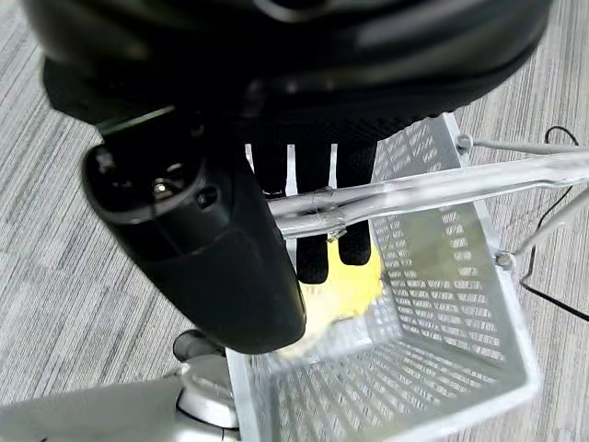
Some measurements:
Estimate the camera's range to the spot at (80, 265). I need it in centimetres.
approx. 58.4cm
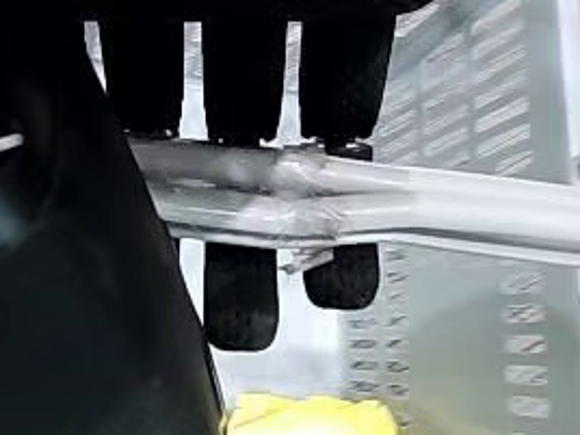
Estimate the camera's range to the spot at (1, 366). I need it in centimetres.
approx. 6.5cm
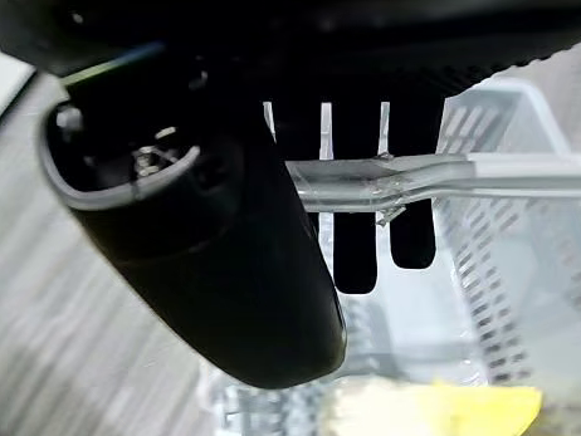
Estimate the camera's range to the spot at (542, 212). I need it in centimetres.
approx. 29.6cm
